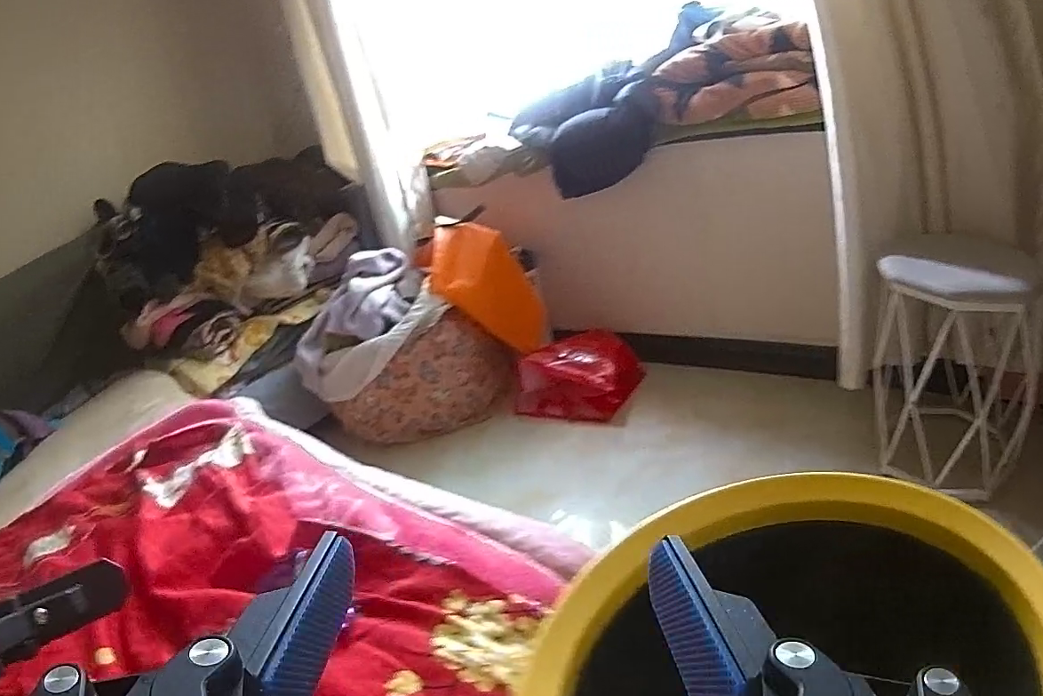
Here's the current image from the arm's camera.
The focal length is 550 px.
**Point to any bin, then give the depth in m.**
800,509, 0.26 m

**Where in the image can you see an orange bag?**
484,283

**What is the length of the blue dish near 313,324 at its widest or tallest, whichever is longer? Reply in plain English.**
I can't tell, because I don't see any blue dish.

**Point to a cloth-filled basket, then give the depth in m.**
417,380, 1.46 m

